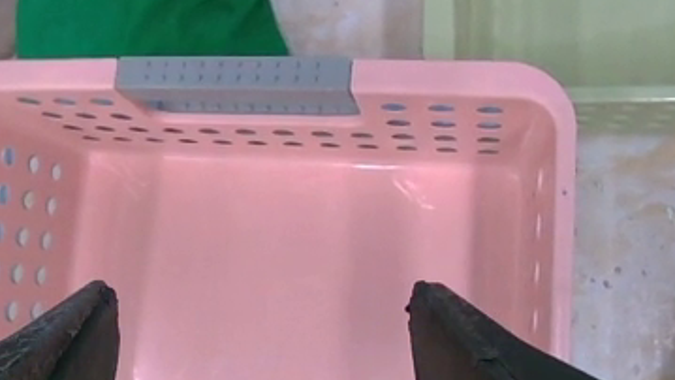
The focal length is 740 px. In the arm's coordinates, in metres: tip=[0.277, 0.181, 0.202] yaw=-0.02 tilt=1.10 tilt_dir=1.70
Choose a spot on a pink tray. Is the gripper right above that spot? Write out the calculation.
Pink tray: pixel (262, 237)
Going straight down, the gripper lands at: (375, 325)
Offset right in the image ≈ -0.047 m
Offset up in the image ≈ 0.036 m
Image right, in the arm's axes = (cos(yaw), sin(yaw)) = (cos(-0.02), sin(-0.02)) = (1.000, -0.020)
Image up, in the arm's axes = (-sin(yaw), cos(yaw)) = (0.020, 1.000)
Move = offset right * image right + offset up * image up = -0.047 * (1.000, -0.020) + 0.036 * (0.020, 1.000) = (-0.046, 0.037) m
Goal = tip + move = (0.277, 0.181) + (-0.046, 0.037) = (0.231, 0.218) m
Length of the move = sqrt((-0.046)^2 + 0.037^2) = 0.059 m
Lined up (within 0.02 m)? 0.059 >= 0.02, so no
